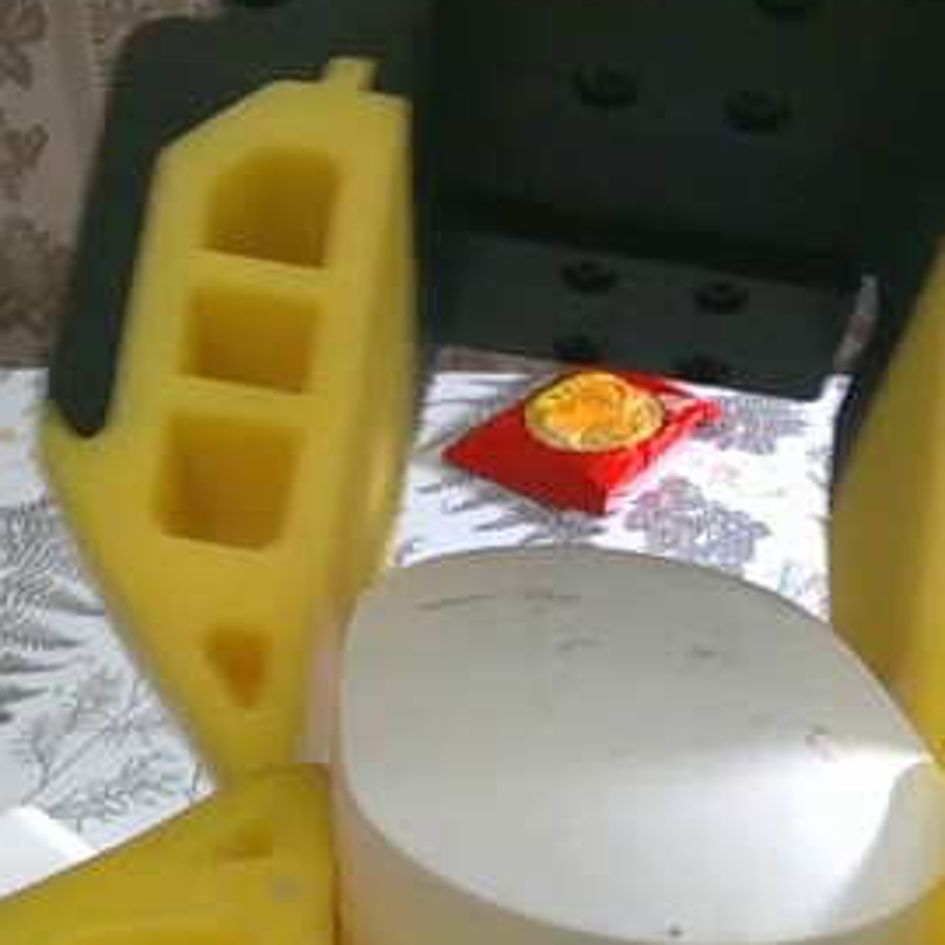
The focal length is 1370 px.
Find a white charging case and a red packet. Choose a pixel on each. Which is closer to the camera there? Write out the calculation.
White charging case: pixel (645, 834), depth ≈ 7.3 cm
Red packet: pixel (579, 435), depth ≈ 59.3 cm
Depths: 7.3 < 59.3
Closer: white charging case
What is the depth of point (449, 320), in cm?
17.1
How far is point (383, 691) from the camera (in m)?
0.084
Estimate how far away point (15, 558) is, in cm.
54.0
